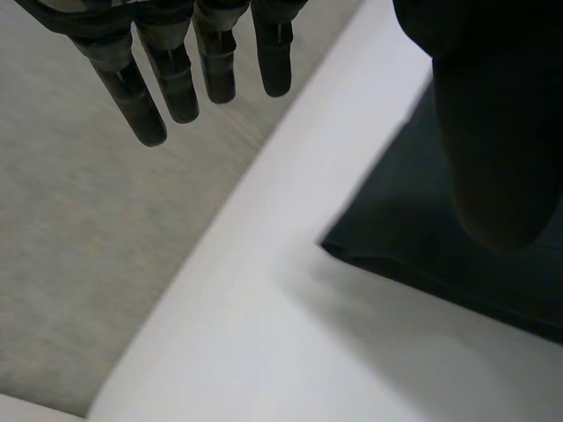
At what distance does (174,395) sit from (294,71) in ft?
1.910

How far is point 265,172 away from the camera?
1.983 feet

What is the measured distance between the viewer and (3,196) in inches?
19.98

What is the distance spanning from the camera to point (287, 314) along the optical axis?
393mm

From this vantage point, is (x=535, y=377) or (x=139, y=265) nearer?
(x=535, y=377)

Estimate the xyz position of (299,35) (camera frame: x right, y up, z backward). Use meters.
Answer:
(0.033, 0.346, -0.666)

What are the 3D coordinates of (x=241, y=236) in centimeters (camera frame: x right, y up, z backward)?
(-6.4, -3.6, -54.3)

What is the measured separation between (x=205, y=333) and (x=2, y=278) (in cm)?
33.4

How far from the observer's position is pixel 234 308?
0.456 m

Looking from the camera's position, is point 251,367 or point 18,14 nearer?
point 251,367

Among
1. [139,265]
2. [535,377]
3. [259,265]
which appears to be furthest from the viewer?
[139,265]

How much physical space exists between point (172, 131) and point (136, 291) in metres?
0.287

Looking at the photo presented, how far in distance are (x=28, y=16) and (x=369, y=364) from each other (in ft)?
2.089

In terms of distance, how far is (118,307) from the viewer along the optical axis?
1.950 feet

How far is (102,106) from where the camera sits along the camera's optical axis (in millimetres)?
545

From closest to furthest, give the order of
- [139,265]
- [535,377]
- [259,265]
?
[535,377]
[259,265]
[139,265]

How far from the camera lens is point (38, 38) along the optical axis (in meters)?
0.500

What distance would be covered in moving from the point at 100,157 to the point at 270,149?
286 mm

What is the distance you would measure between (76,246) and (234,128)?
1.092 feet

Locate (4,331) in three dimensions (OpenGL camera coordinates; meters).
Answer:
(-0.431, -0.183, -0.532)

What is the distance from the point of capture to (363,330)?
1.063 ft

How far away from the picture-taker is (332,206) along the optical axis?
1.445 ft
